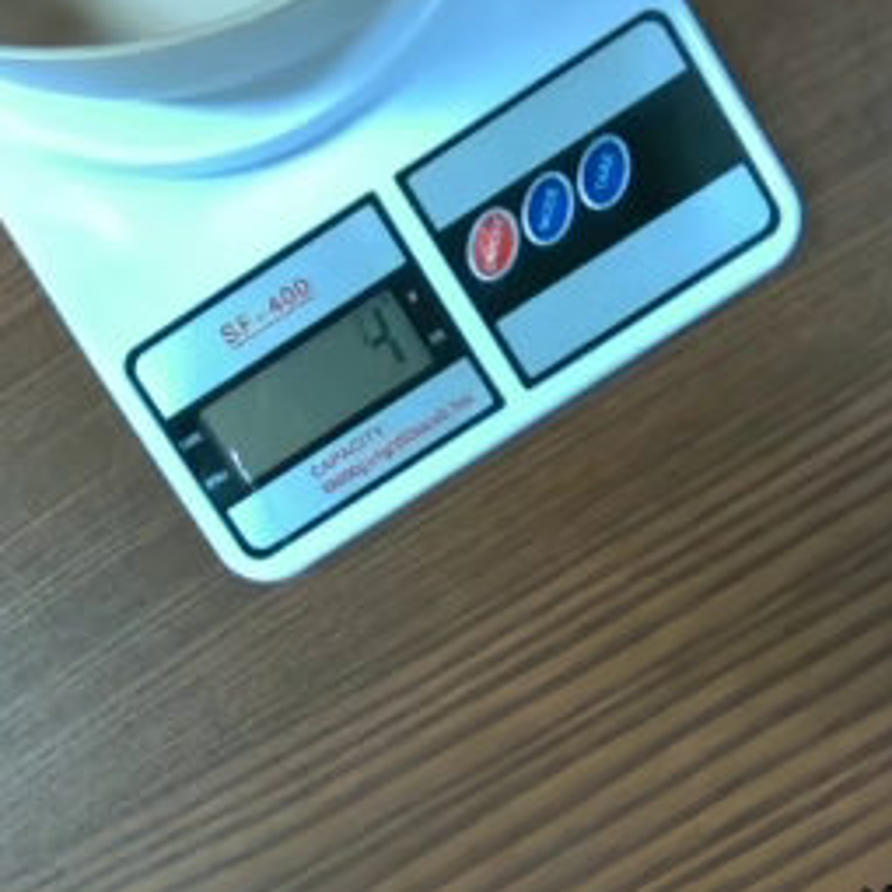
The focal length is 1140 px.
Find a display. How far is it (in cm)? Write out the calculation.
Location: (358, 358)
Edges: (224, 448), (414, 323)
Apparent size = √((414 − 224)² + (448 − 323)²) = 227 px
True size ≈ 5.1 cm
Distance = focal length × true size / apparent size = 1140 × 5.1 / 227 = 25.6 cm
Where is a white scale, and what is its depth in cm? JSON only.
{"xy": [369, 253], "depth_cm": 25.2}
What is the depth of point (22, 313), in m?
0.280
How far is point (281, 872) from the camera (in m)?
0.281
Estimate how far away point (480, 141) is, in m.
0.249
